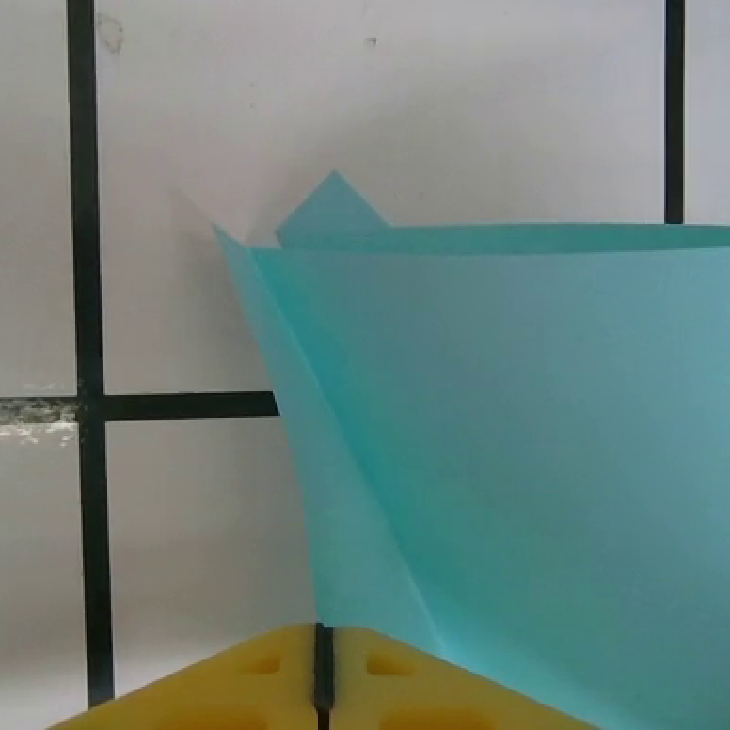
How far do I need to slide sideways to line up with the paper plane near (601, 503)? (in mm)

Around 44 mm right.

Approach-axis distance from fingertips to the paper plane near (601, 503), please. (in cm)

Approximately 3.0 cm.

